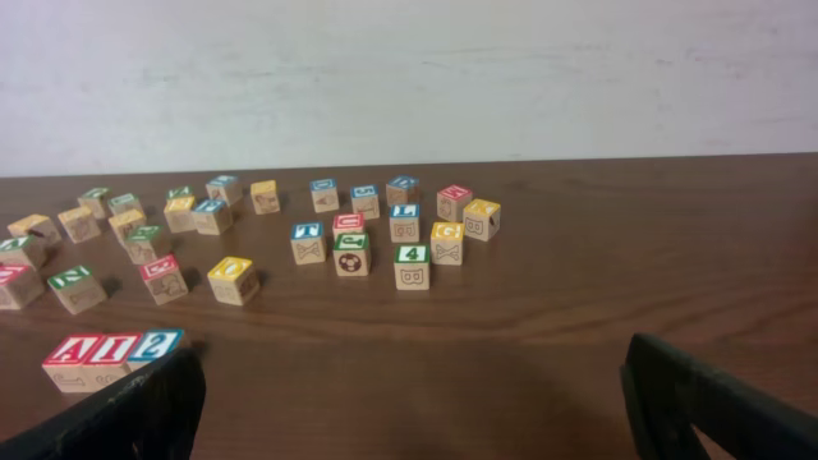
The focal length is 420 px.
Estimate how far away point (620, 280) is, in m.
0.370
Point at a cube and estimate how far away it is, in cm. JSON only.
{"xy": [481, 212], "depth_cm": 42.6}
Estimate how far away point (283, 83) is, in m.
0.575
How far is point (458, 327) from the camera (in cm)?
33.5
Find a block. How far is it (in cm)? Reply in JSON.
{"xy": [231, 276], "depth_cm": 36.0}
